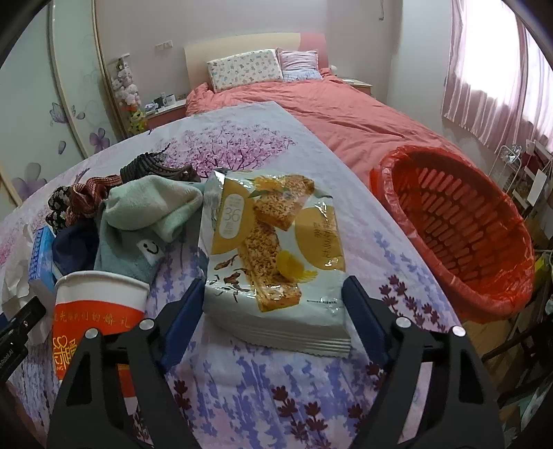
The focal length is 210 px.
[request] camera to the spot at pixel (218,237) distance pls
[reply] Roughly 12.6 centimeters.
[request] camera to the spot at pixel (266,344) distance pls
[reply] Roughly 10.4 centimeters.
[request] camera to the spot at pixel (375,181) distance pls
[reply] Roughly 24.9 centimeters.
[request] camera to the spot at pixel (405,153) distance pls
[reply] Roughly 25.3 centimeters.
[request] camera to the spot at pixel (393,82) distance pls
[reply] Roughly 211.8 centimeters.
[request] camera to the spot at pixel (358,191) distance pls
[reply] Roughly 18.6 centimeters.
